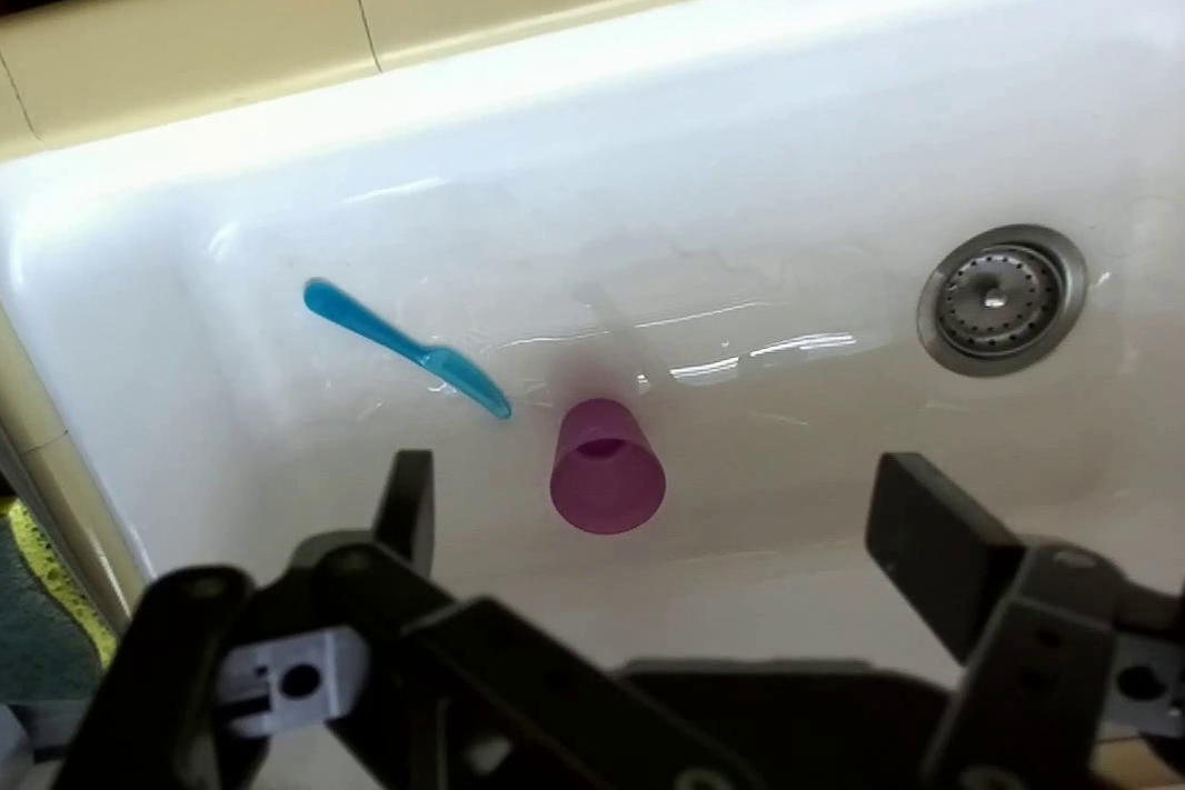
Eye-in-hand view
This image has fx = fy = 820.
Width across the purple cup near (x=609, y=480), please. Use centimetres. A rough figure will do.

8 centimetres

